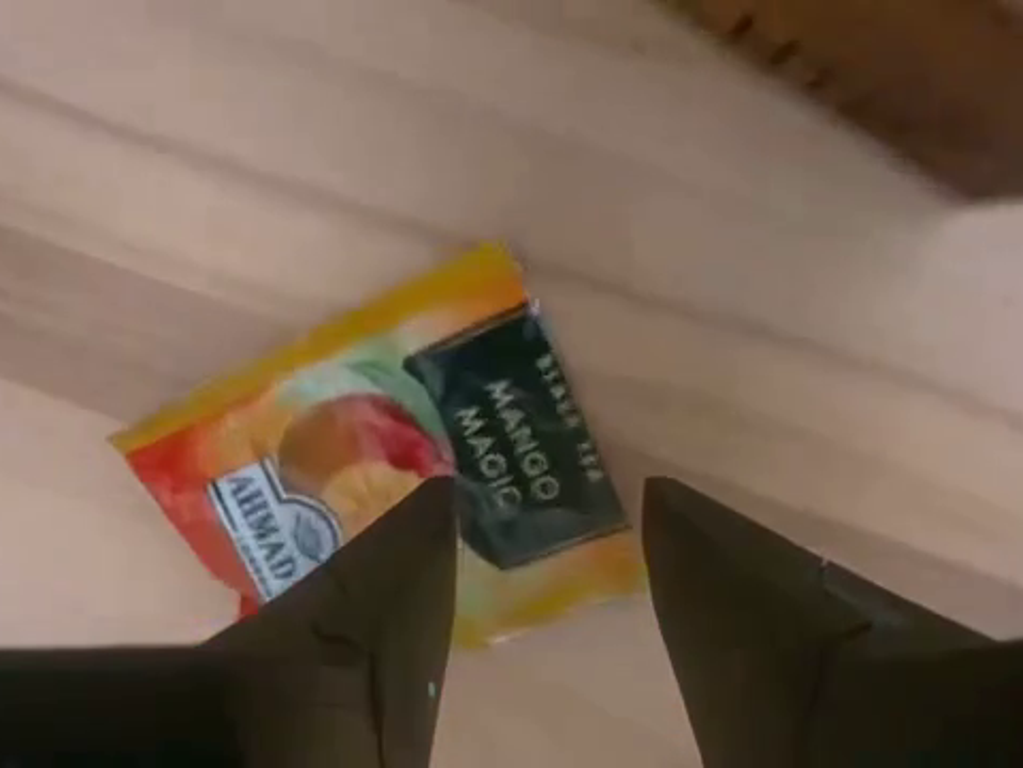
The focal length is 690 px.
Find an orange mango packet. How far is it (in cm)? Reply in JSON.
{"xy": [418, 393], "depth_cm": 12.1}
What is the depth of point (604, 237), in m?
0.117
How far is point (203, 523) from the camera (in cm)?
12.5
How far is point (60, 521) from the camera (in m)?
0.133
